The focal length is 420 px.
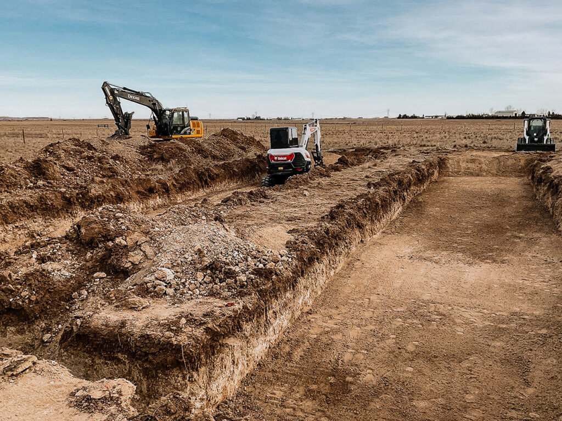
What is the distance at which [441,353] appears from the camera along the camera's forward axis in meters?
6.36

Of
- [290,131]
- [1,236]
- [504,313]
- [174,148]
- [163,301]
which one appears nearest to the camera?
[163,301]

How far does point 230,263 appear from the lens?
7.14m

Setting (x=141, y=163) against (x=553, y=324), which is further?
(x=141, y=163)

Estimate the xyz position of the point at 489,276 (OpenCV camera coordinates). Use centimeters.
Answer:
(450, 141, 912)

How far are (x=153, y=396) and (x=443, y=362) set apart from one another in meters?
4.03

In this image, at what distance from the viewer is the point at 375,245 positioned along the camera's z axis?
443 inches

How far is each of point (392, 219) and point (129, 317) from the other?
976 cm

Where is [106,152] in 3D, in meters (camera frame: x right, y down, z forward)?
(-7.34, -2.43, 17.77)

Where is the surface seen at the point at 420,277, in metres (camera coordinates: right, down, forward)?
(3.00, 1.43, 9.08)

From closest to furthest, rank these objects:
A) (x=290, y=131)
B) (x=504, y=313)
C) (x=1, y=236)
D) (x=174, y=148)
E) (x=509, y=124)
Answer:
1. (x=504, y=313)
2. (x=1, y=236)
3. (x=290, y=131)
4. (x=174, y=148)
5. (x=509, y=124)

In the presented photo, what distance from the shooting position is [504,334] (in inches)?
270

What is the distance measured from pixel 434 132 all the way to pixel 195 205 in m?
38.3

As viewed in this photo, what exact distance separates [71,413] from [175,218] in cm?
621

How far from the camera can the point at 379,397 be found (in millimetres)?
5477

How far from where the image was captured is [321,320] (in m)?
7.40

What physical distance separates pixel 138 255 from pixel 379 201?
7.46 m

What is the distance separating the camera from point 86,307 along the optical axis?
6.37m

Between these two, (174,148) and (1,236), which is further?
(174,148)

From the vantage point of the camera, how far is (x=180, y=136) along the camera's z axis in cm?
2389

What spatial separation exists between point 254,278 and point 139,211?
28.7 feet

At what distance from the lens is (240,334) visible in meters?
5.81

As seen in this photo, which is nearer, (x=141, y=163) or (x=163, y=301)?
(x=163, y=301)
